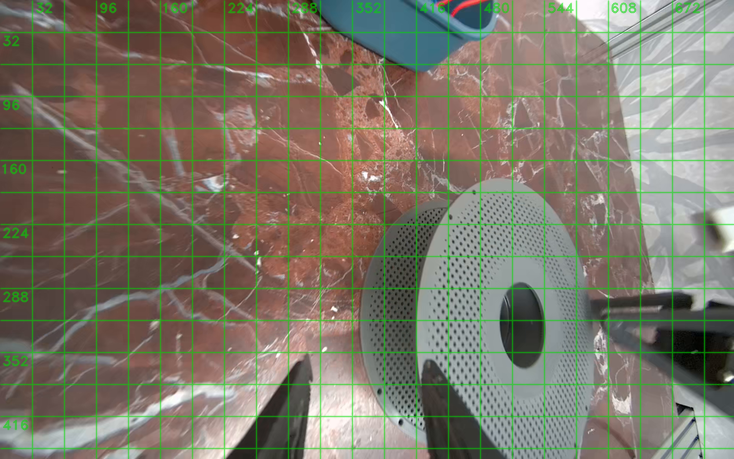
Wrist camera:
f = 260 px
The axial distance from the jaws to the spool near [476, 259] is 3.1 in.
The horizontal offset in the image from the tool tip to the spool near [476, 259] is 2.9 in to the right.
